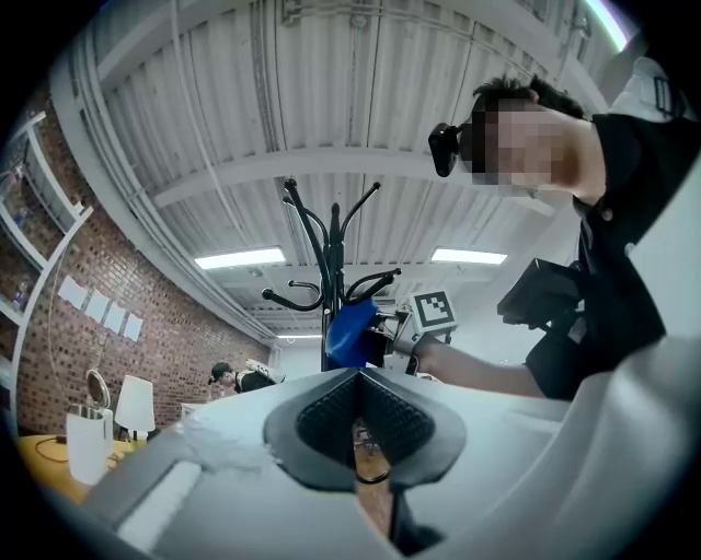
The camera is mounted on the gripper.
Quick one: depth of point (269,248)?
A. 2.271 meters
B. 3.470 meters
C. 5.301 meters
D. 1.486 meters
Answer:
D
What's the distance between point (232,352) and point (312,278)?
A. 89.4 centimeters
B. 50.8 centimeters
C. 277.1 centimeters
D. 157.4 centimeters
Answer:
C
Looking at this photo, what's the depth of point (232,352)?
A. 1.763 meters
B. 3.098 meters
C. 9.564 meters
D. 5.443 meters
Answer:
B
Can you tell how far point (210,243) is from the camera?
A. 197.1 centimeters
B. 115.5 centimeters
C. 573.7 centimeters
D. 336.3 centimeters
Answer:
A
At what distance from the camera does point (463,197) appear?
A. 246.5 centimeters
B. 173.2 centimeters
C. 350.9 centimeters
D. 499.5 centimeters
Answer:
B
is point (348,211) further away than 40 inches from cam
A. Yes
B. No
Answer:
A
